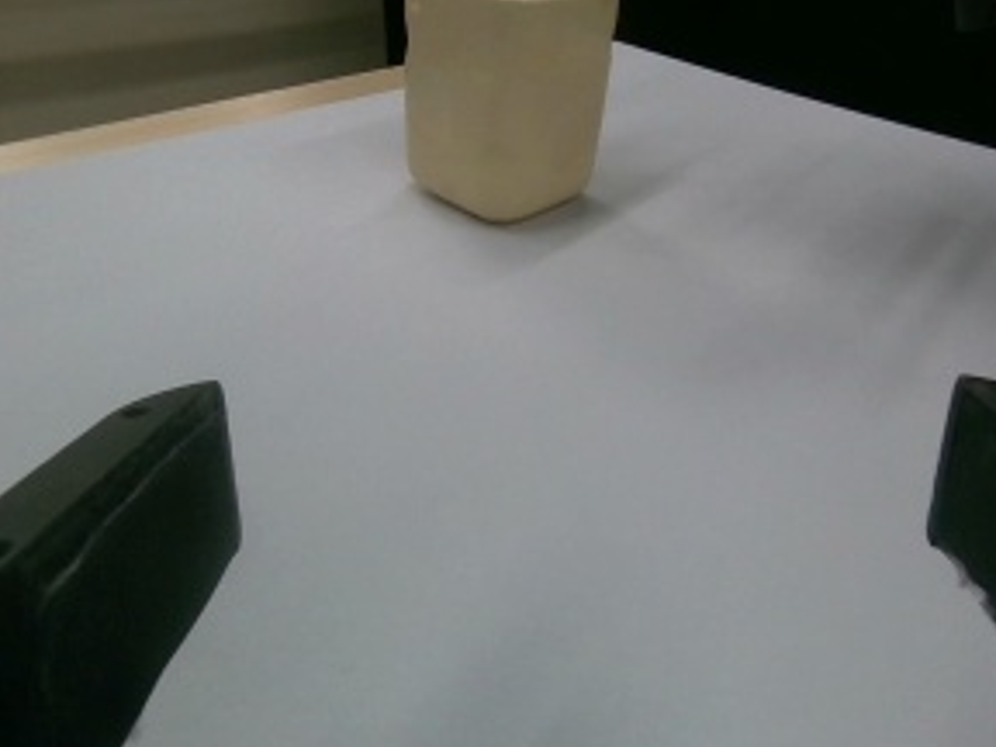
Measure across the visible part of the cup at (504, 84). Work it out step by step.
Actual span ~ 9.9 cm
Edges: (406, 84), (606, 84)
Apparent span = 606 - 406 = 200 px
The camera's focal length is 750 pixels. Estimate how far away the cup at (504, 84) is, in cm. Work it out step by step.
Depth = focal length * actual span / apparent span = 750 * 9.9 / 200 = 37.1 cm
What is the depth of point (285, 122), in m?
0.48
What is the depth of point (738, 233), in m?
0.40
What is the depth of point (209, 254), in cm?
34.1
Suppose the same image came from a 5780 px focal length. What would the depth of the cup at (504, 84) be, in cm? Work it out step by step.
Depth = focal length * actual span / apparent span = 5780 * 9.9 / 200 = 286.1 cm
